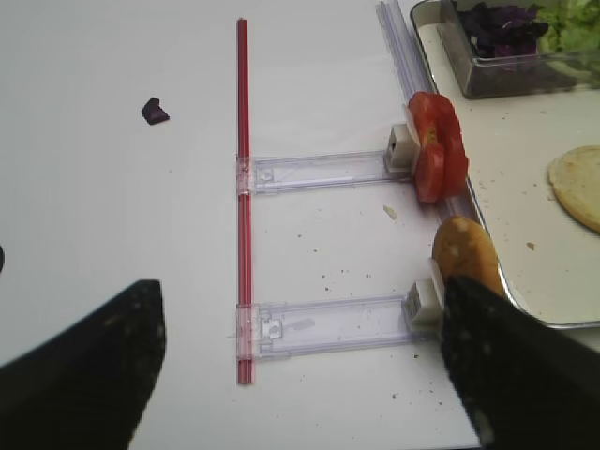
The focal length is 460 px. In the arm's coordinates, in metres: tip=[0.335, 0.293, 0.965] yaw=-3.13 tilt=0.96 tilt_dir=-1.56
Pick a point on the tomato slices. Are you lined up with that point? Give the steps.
Tomato slices: pixel (438, 144)
Spot straight below the gripper: (300, 427)
Error right in the image ≈ 0.105 m
Error up in the image ≈ 0.185 m
Image right, in the arm's axes = (cos(yaw), sin(yaw)) = (cos(-3.13), sin(-3.13)) = (-1.000, -0.012)
Image up, in the arm's axes = (-sin(yaw), cos(yaw)) = (0.012, -1.000)
Move = error right × image right + error up × image up = 0.105 × (-1.000, -0.012) + 0.185 × (0.012, -1.000) = (-0.103, -0.186) m
New position = tip + move = (0.335, 0.293) + (-0.103, -0.186) = (0.232, 0.107) m
Length of the move = √((-0.103)² + (-0.186)²) = 0.213 m
Lined up (within 0.02 m)? 0.213 ≥ 0.02, so no
